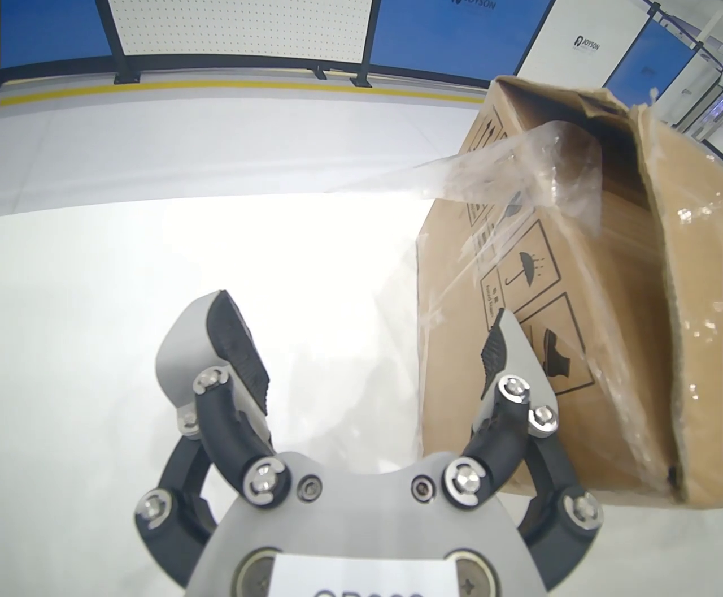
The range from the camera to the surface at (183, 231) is 0.25 m.
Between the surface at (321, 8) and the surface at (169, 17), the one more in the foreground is the surface at (169, 17).
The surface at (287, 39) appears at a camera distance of 1.60 m.
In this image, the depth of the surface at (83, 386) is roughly 0.17 m.
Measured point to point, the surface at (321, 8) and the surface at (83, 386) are 2.28 m apart.
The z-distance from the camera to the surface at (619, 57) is 2.49 m.
